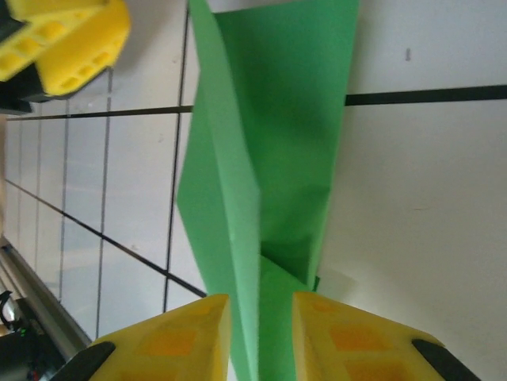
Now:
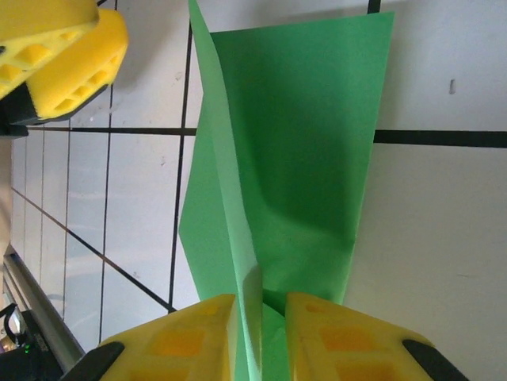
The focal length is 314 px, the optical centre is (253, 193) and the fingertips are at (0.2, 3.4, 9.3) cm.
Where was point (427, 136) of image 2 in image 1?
[388, 97]
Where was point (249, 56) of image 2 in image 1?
[244, 34]
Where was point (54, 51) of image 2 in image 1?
[68, 29]
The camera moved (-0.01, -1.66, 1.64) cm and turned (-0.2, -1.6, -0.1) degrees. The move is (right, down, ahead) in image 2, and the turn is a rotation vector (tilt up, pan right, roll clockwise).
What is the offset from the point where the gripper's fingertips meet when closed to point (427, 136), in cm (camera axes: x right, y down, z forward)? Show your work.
Same point in image 1: (388, 97)
Lens distortion: small
Corrected for the turn = (388, 97) rotated by (0.2, 1.6, 0.1) degrees = (399, 95)
Parallax in y = 95 − 136 = -41 px
Pixels from centre = 95 − 193 = -98 px
Depth = (focal length × move down − pixels from centre × move ahead) / parallax = (314 × (-1.66) − (-98) × 1.64) / (-41) = (-521.24 − (-160.72)) / (-41) = -360.52 / (-41) = 8.8 cm
Right of the camera = (x − centre x) × depth / focal length = (427 − 253) × 8.8 / 314 = 4.9 cm
Down from the camera = (y − centre y) × depth / focal length = (136 − 193) × 8.8 / 314 = -1.6 cm
Offset = (right, down, depth) − fingertips = (4.9, -1.6, 8.8) − (0.2, 3.4, 9.3) = (4.7, -5.0, -0.5) cm
Between the fingers? no
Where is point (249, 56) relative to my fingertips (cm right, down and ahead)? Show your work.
Same point in image 1: (244, 34)
Lens distortion: small
Corrected for the turn = (244, 34) rotated by (0.2, 1.6, 0.1) degrees = (253, 33)
Parallax in y = 33 − 56 = -23 px
Pixels from centre = 33 − 193 = -160 px
Depth = (focal length × move down − pixels from centre × move ahead) / parallax = (314 × (-1.66) − (-160) × 1.64) / (-23) = (-521.24 − (-262.4)) / (-23) = -258.84 / (-23) = 11.3 cm
Right of the camera = (x − centre x) × depth / focal length = (249 − 253) × 11.3 / 314 = -0.1 cm
Down from the camera = (y − centre y) × depth / focal length = (56 − 193) × 11.3 / 314 = -4.9 cm
Offset = (right, down, depth) − fingertips = (-0.1, -4.9, 11.3) − (0.2, 3.4, 9.3) = (-0.3, -8.3, 2.0) cm
Between the fingers? no
